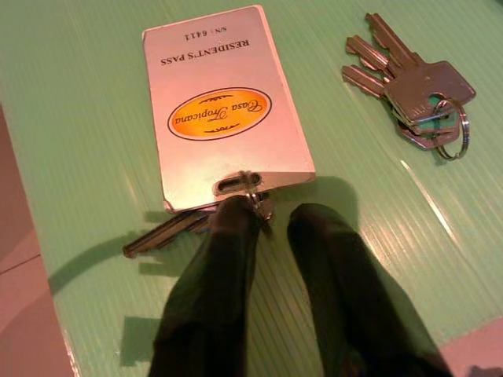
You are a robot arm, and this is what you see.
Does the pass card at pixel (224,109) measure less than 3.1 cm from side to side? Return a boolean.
False
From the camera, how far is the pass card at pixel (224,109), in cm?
11.8
